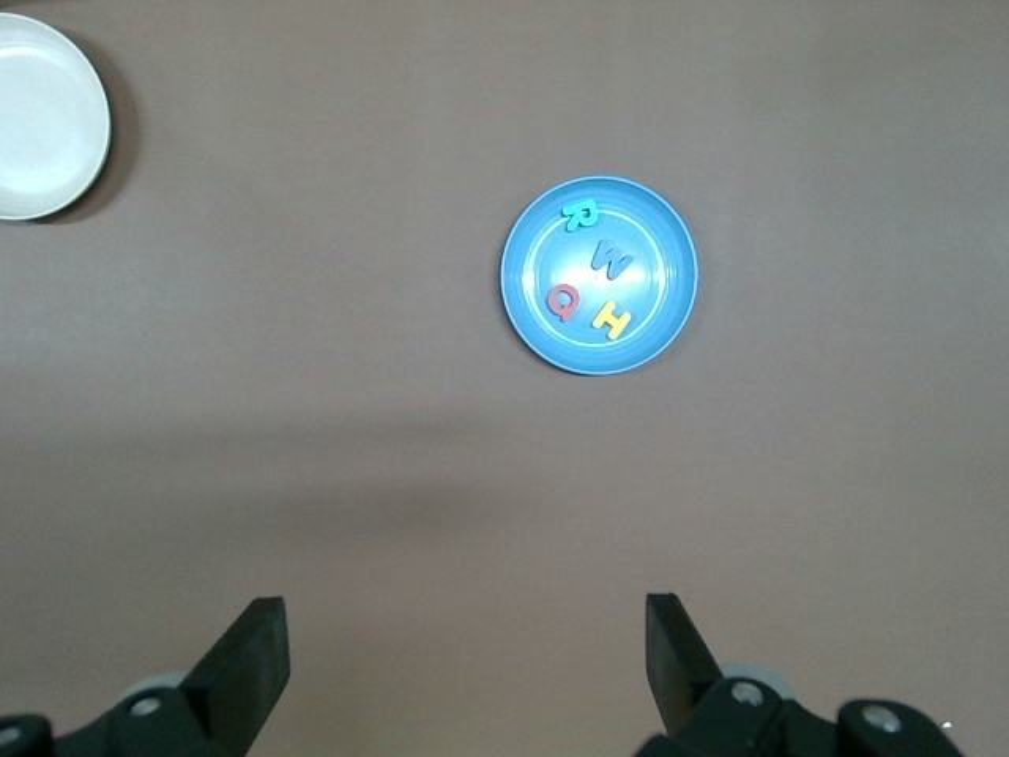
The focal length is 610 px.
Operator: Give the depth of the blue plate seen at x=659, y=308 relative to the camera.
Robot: approximately 62.6 centimetres
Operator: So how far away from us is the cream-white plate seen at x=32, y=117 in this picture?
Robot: approximately 62.0 centimetres
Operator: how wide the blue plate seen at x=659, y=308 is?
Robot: approximately 19.8 centimetres
